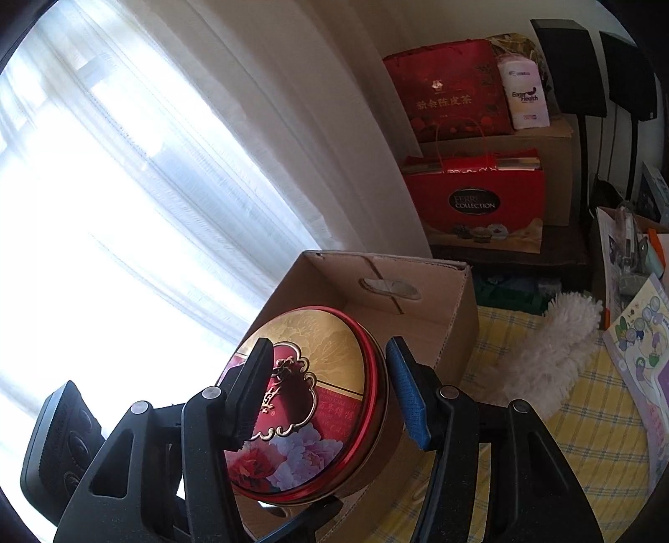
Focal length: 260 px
### How long would a straight line from the spot at <406, 406> to the spot at <129, 313> be? In mm, please. Roughly is fine. Write numbers in words.
three hundred ninety-eight millimetres

### Is the spot at <406, 406> less than 200 millimetres away from where the picture was taken? True or false?
true

### What is the depth value of the spot at <327, 255>? In mm, please. Roughly is fine. Write numbers in words.
three hundred sixty-six millimetres

